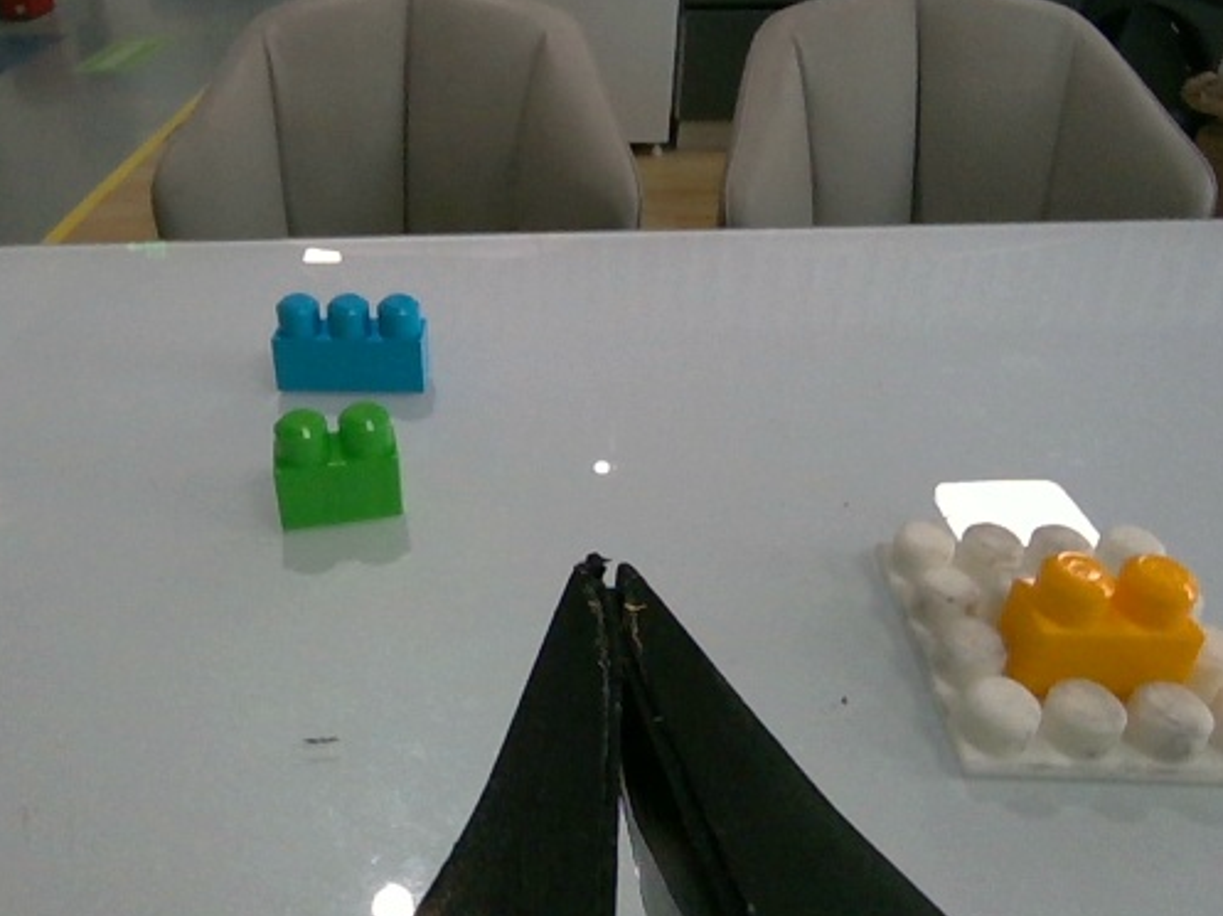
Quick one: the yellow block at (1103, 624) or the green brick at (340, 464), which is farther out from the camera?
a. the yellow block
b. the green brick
b.
